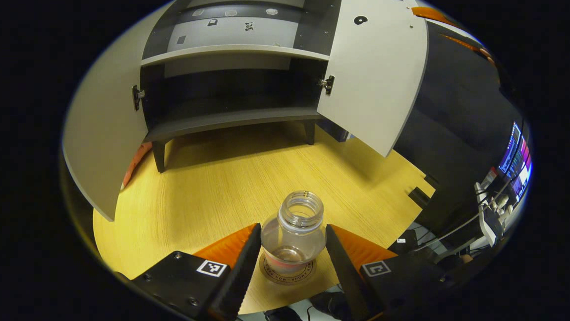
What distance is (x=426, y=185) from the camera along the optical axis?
0.388 m

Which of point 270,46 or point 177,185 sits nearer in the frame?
point 270,46

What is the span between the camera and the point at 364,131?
0.296 m

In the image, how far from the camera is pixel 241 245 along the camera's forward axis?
4.07 inches

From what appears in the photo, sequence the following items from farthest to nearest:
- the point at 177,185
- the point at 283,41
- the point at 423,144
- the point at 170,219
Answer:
1. the point at 423,144
2. the point at 283,41
3. the point at 177,185
4. the point at 170,219

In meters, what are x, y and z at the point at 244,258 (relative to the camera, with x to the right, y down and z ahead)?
(-0.029, 0.075, 0.087)

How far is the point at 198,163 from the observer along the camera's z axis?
0.372 metres

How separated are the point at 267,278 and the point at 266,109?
1.360 ft

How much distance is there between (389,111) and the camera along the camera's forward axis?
23.1 cm

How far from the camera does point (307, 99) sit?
18.36 inches

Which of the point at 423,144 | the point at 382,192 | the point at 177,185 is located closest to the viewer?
the point at 177,185

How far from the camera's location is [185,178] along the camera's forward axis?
329 mm

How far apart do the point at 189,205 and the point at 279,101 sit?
40.7 cm

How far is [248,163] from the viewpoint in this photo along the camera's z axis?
394 mm

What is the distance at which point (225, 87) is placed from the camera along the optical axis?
0.505 metres

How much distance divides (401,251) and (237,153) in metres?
0.838

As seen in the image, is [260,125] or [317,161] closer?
[317,161]

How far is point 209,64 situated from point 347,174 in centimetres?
61.3

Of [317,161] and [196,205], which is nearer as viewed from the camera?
[196,205]

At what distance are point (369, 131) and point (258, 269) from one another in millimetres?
348

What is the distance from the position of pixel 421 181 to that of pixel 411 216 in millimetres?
211

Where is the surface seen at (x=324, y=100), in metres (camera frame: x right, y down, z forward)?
(0.103, -0.179, 0.379)

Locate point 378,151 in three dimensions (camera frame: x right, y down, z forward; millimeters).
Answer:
(184, -20, 272)
